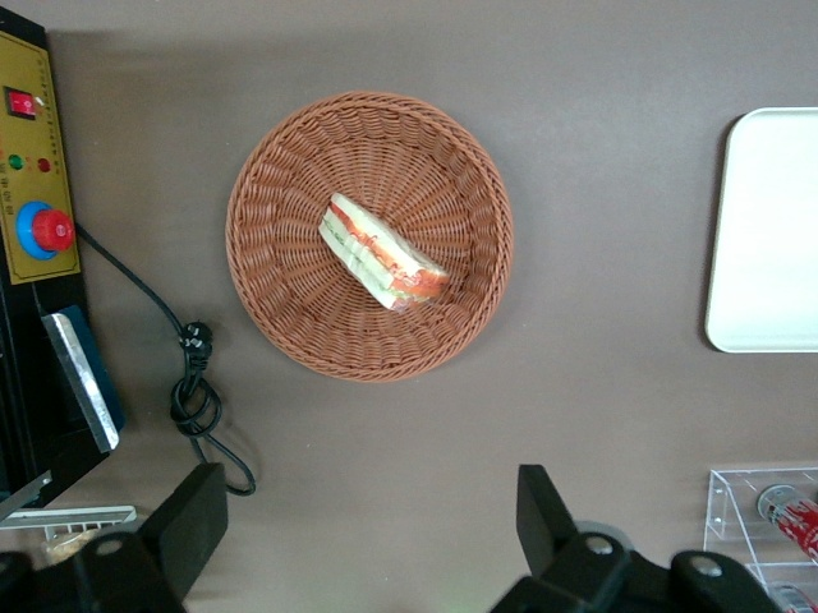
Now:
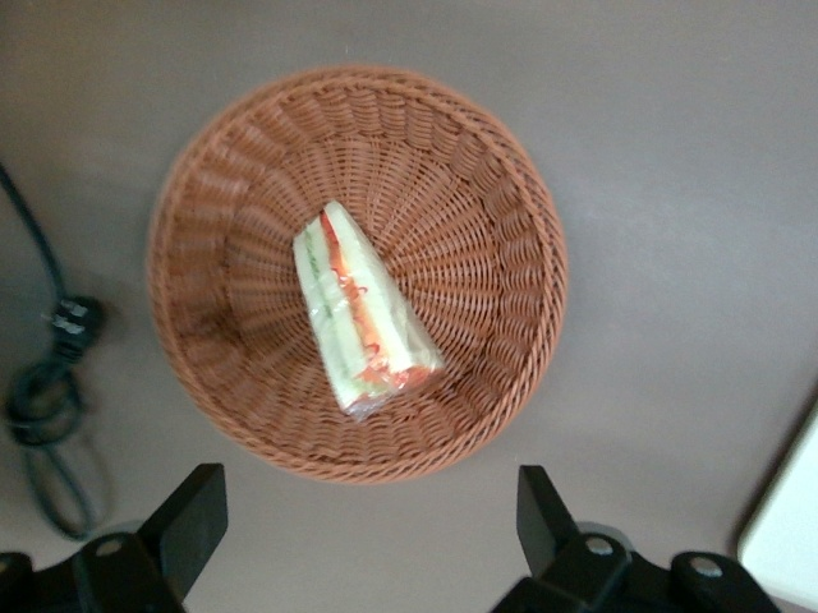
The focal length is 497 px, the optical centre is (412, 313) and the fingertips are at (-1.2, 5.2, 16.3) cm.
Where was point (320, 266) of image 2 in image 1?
[342, 236]
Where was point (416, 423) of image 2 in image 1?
[444, 322]
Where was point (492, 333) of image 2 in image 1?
[473, 243]
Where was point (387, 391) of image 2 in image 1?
[415, 296]
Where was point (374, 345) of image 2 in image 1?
[393, 265]
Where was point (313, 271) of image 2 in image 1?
[339, 241]
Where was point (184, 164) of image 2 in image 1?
[233, 204]
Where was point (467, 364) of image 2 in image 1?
[464, 270]
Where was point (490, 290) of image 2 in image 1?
[459, 214]
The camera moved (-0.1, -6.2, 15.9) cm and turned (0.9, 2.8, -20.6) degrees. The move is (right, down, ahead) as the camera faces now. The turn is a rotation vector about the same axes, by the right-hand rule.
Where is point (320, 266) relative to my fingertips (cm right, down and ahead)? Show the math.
Same point in image 1: (342, 236)
Lens distortion: small
Without the rotation = (342, 236) rotated by (-0.9, -2.8, 20.6) degrees = (348, 219)
Parallax in y = 219 − 266 = -47 px
Pixels from centre = 219 − 313 = -94 px
Depth = (focal length × move down − pixels from centre × move ahead) / parallax = (497 × (-6.2) − (-94) × 15.9) / (-47) = (-3081.4 − (-1494.6)) / (-47) = -1586.8 / (-47) = 33.8 cm
Right of the camera = (x − centre x) × depth / focal length = (320 − 412) × 33.8 / 497 = -6.3 cm
Down from the camera = (y − centre y) × depth / focal length = (266 − 313) × 33.8 / 497 = -3.2 cm
From the fingertips = (right, down, depth) − fingertips = (-6.3, -3.2, 33.8) − (-1.2, 5.2, 16.3) = (-5.1, -8.4, 17.5) cm
Between the fingers? no
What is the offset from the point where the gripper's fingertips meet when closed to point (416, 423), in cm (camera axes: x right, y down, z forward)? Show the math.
Same point in image 1: (444, 322)
Lens distortion: small
Without the rotation = (444, 322) rotated by (-0.9, -2.8, 20.6) degrees = (414, 336)
Parallax in y = 336 − 423 = -87 px
Pixels from centre = 336 − 313 = 23 px
Depth = (focal length × move down − pixels from centre × move ahead) / parallax = (497 × (-6.2) − 23 × 15.9) / (-87) = (-3081.4 − 365.7) / (-87) = -3447.1 / (-87) = 39.6 cm
Right of the camera = (x − centre x) × depth / focal length = (416 − 412) × 39.6 / 497 = 0.3 cm
Down from the camera = (y − centre y) × depth / focal length = (423 − 313) × 39.6 / 497 = 8.8 cm
From the fingertips = (right, down, depth) − fingertips = (0.3, 8.8, 39.6) − (-1.2, 5.2, 16.3) = (1.5, 3.6, 23.3) cm
Between the fingers? no
